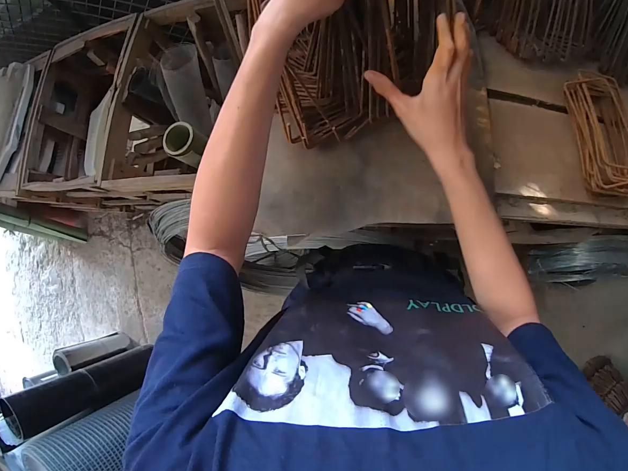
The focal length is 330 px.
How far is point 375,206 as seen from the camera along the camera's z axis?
0.445 meters

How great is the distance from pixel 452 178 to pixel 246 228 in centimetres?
22.6

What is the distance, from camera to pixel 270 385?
0.757ft

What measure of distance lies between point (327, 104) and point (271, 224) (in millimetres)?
192

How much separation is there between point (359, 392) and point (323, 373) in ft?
0.113

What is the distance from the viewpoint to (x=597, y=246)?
0.651 meters

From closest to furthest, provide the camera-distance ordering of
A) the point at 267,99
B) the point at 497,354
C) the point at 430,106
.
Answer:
the point at 497,354, the point at 267,99, the point at 430,106

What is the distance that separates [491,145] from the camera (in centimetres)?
43.3

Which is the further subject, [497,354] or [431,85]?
[431,85]

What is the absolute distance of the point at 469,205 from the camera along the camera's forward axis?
336 mm

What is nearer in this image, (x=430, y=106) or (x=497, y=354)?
(x=497, y=354)

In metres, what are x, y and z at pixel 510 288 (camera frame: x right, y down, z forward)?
(0.229, 0.066, 0.334)

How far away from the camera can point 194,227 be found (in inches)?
11.96

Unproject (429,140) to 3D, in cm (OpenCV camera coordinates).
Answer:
(12.4, -10.2, 33.0)

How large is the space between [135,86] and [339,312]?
0.873m

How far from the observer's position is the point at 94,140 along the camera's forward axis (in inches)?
44.46

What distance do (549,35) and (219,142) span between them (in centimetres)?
54.1

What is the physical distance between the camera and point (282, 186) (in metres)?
0.471

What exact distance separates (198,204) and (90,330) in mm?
2063

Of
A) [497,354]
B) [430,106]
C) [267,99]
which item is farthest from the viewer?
[430,106]

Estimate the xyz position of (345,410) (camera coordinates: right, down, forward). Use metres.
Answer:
(0.019, 0.120, 0.201)

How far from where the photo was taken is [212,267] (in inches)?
11.38
